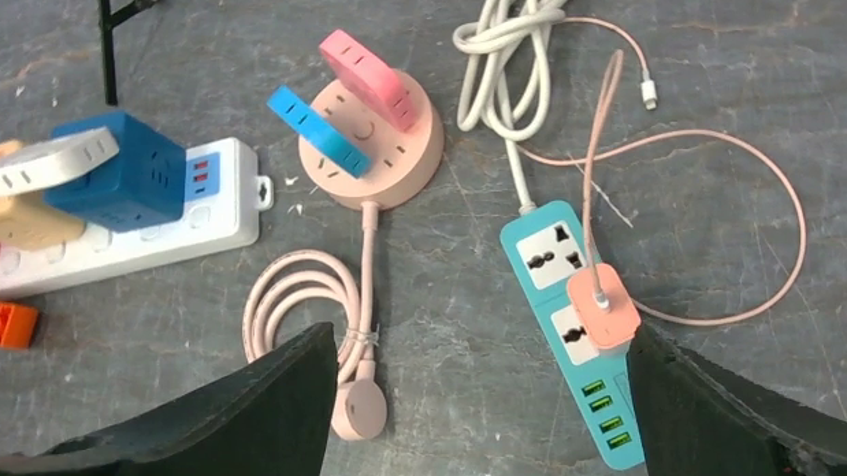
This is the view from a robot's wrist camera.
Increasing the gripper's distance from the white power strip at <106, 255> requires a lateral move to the right.
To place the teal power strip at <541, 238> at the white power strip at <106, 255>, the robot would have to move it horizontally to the left in the image.
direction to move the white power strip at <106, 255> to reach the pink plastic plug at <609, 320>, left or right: right
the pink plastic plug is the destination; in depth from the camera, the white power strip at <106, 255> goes closer
